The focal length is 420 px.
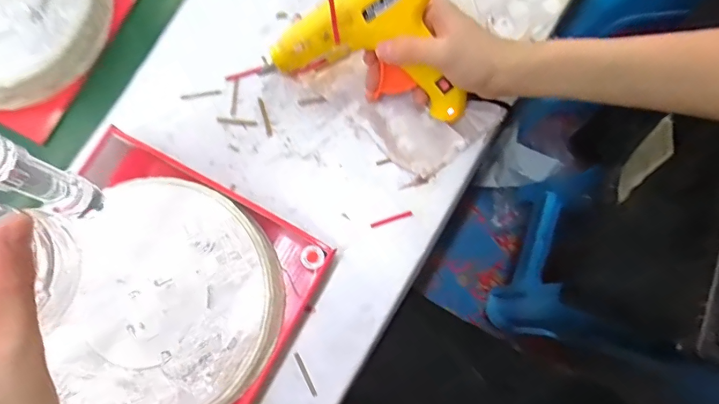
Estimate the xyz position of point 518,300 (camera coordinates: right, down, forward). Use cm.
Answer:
(36.3, 23.0, 100.2)

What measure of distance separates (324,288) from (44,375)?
24.2cm

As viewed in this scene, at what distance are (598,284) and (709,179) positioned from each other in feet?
0.611

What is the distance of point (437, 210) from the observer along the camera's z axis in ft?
1.328

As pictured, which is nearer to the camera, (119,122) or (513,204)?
(119,122)

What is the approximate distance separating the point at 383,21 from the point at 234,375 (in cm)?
31.1

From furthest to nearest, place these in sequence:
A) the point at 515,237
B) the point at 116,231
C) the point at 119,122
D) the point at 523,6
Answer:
1. the point at 515,237
2. the point at 523,6
3. the point at 119,122
4. the point at 116,231

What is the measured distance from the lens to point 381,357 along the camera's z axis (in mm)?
450

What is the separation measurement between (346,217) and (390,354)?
0.532ft

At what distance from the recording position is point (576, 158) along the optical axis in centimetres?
114.9

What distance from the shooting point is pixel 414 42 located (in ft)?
1.154

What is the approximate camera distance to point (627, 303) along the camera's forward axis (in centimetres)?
43.4

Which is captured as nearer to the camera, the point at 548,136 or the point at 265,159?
the point at 265,159

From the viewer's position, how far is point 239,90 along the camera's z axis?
0.424 m

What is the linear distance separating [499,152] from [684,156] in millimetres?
637

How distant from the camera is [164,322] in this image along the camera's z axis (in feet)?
1.065

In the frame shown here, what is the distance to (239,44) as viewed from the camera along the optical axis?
43.6 centimetres

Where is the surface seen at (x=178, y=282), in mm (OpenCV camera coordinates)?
(-150, 66, 336)

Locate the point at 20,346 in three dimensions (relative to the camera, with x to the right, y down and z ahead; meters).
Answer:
(-0.135, 0.057, 0.156)

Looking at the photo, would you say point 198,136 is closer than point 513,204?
Yes

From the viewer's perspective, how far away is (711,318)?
0.299m

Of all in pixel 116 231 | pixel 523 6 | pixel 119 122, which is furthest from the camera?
pixel 523 6

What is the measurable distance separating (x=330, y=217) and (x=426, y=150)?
4.45 inches
